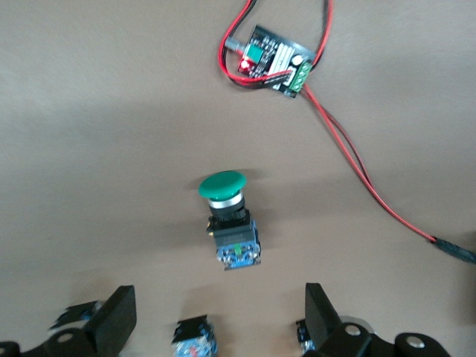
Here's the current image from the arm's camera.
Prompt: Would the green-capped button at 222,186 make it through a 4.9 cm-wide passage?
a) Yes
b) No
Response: a) Yes

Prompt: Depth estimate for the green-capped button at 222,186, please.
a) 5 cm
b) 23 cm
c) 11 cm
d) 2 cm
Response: b) 23 cm

